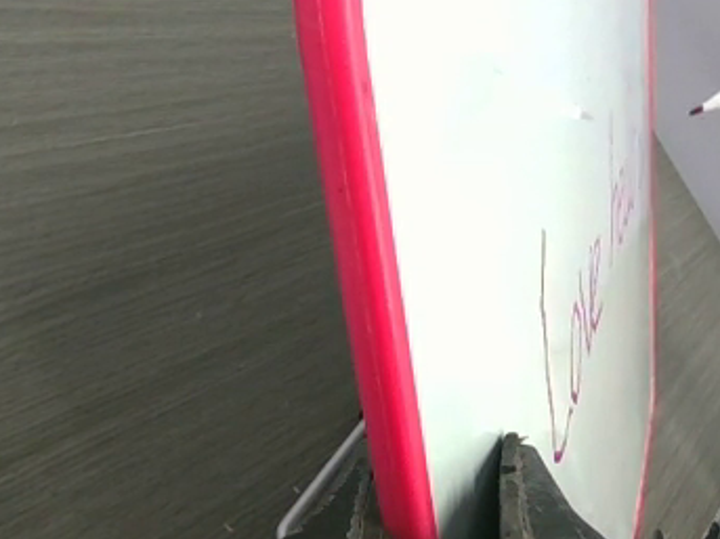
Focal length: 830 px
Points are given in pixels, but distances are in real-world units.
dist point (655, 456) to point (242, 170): 31 centimetres
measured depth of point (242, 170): 38 centimetres
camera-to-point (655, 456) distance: 50 centimetres
